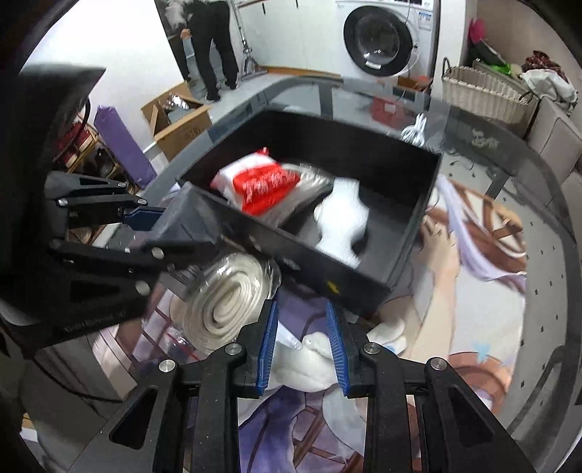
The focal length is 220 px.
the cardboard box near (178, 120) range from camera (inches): 34.4
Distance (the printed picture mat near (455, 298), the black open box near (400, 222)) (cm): 8.2
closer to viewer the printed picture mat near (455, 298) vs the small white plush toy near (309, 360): small white plush toy
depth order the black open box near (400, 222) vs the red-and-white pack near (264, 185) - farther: black open box
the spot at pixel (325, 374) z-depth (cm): 12.1
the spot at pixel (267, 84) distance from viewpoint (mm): 1461
